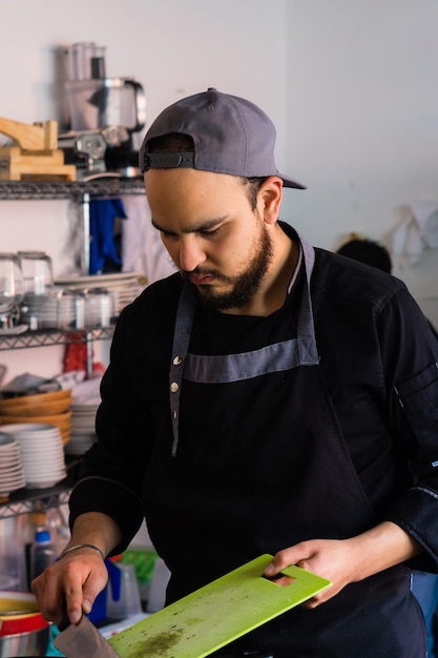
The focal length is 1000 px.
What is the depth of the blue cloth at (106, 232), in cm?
359.8
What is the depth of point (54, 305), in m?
3.12
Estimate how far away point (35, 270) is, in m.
3.18
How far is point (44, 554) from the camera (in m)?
3.21
